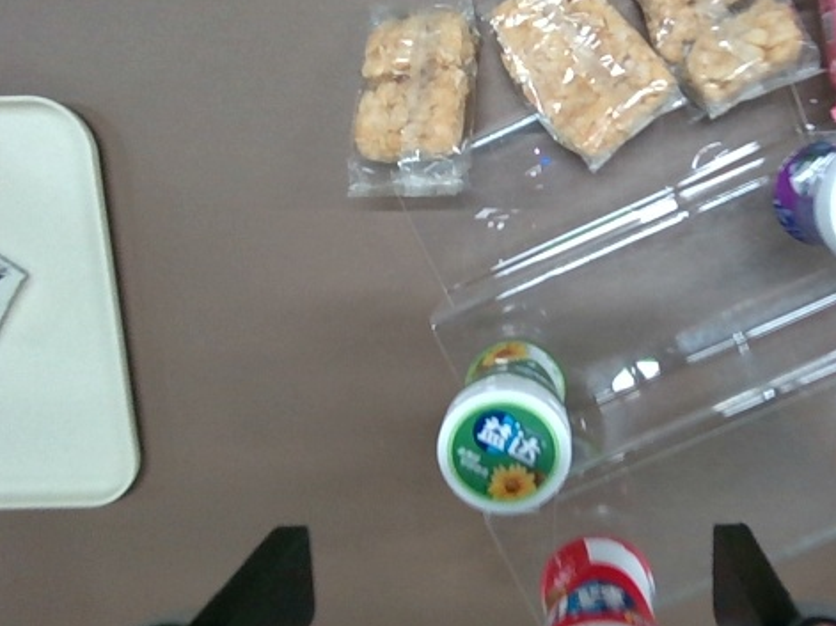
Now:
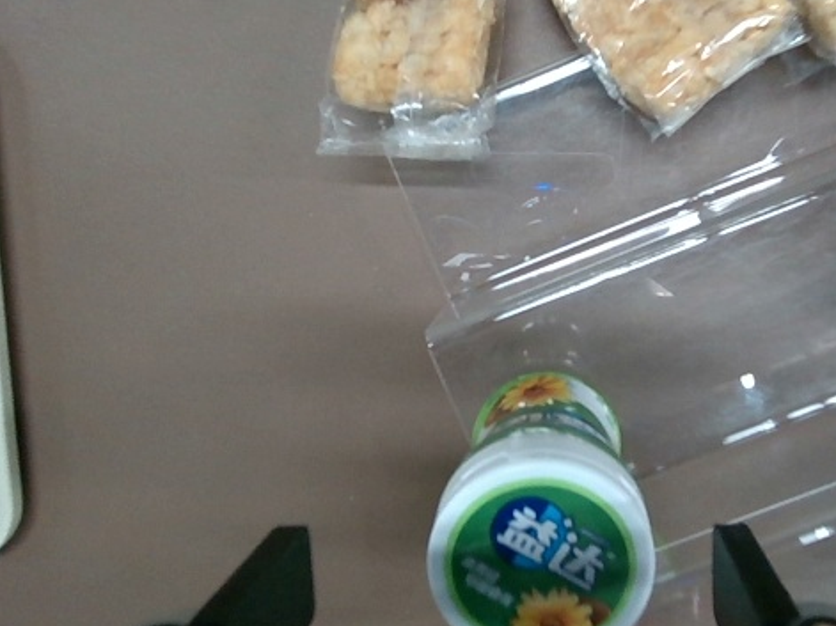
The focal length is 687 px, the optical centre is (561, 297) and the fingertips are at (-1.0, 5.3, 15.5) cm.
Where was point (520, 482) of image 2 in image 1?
[489, 402]
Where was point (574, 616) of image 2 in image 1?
[524, 480]
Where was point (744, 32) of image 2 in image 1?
[641, 98]
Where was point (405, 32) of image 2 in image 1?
[405, 106]
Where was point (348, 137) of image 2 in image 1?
[368, 182]
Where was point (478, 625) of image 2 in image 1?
[469, 488]
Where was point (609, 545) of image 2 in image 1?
[542, 437]
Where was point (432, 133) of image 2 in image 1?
[428, 177]
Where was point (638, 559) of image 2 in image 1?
[559, 445]
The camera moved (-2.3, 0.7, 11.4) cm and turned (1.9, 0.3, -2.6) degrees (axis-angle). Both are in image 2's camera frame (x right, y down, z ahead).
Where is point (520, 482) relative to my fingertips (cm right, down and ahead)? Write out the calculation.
Same point in image 1: (489, 402)
Lens distortion: small
Without the rotation = (489, 402) rotated by (-1.9, -0.3, 2.6) degrees = (480, 422)
Disparity in y = 422 − 482 = -60 px
Pixels from centre = 422 − 297 = 125 px
Depth = (focal length × move down − pixels from centre × move ahead) / disparity = (687 × 0.7 − 125 × 11.4) / (-60) = (480.9 − 1425) / (-60) = -944.1 / (-60) = 15.7 cm
Right of the camera = (x − centre x) × depth / focal length = (520 − 561) × 15.7 / 687 = -0.9 cm
Down from the camera = (y − centre y) × depth / focal length = (482 − 297) × 15.7 / 687 = 4.2 cm
Offset = (right, down, depth) − fingertips = (-0.9, 4.2, 15.7) − (-1.0, 5.3, 15.5) = (0.1, -1.1, 0.2) cm
Would closing now pinch that exact spot? maybe
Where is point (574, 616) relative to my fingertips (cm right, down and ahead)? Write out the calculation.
Same point in image 1: (524, 480)
Lens distortion: small
Without the rotation = (524, 480) rotated by (-1.9, -0.3, 2.6) degrees = (511, 503)
Disparity in y = 503 − 616 = -113 px
Pixels from centre = 503 − 297 = 206 px
Depth = (focal length × move down − pixels from centre × move ahead) / disparity = (687 × 0.7 − 206 × 11.4) / (-113) = (480.9 − 2348.4) / (-113) = -1867.5 / (-113) = 16.5 cm
Right of the camera = (x − centre x) × depth / focal length = (574 − 561) × 16.5 / 687 = 0.3 cm
Down from the camera = (y − centre y) × depth / focal length = (616 − 297) × 16.5 / 687 = 7.7 cm
Offset = (right, down, depth) − fingertips = (0.3, 7.7, 16.5) − (-1.0, 5.3, 15.5) = (1.3, 2.4, 1.0) cm
Would closing now pinch that exact spot? no
